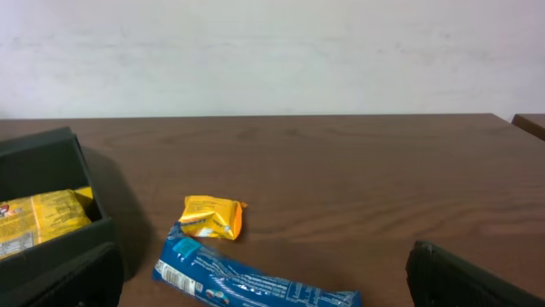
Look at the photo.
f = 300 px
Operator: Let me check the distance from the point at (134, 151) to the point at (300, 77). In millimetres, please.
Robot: 336
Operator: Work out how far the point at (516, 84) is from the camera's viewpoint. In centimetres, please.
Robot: 62.7
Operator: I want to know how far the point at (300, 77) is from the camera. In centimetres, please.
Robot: 58.6
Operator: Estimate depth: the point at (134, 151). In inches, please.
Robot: 18.8
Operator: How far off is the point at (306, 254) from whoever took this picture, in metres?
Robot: 0.307
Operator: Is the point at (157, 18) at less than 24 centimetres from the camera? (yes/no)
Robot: no
